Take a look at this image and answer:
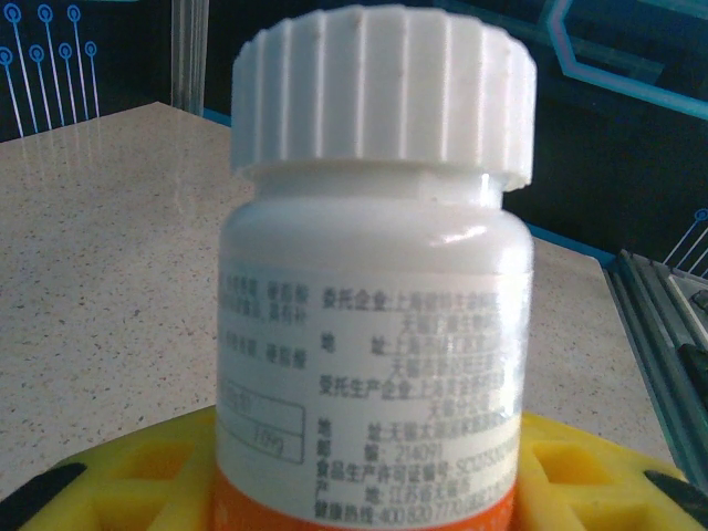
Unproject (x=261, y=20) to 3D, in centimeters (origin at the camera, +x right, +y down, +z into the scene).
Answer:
(-13.6, -36.1, 63.1)

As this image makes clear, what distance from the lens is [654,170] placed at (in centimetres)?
57.3

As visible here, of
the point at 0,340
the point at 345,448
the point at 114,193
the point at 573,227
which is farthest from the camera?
the point at 573,227

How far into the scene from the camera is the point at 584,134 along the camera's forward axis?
57.7 cm

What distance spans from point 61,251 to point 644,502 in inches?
16.09

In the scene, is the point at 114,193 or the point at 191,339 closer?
the point at 191,339

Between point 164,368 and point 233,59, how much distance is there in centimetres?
55.3

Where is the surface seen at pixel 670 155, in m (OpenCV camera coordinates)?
(0.416, -0.144, 0.559)

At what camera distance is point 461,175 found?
5.6cm

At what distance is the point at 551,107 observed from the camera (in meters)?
0.575

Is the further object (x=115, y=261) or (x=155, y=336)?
(x=115, y=261)

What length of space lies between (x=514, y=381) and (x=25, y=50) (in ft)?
1.967

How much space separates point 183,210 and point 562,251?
19.16 inches

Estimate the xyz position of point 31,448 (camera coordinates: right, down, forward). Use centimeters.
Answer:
(-17.1, 9.7, 22.6)

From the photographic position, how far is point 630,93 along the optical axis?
540 mm

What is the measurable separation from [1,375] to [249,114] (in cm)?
28.9

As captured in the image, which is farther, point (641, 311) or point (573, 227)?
point (573, 227)

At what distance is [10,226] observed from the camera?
1.185 feet

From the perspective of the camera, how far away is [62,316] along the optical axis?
29.9 cm

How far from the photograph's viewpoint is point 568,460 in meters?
0.069

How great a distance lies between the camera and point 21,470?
0.711ft

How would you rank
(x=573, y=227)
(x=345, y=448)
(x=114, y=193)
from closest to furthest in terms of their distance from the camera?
(x=345, y=448)
(x=114, y=193)
(x=573, y=227)

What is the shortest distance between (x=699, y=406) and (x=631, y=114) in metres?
0.365
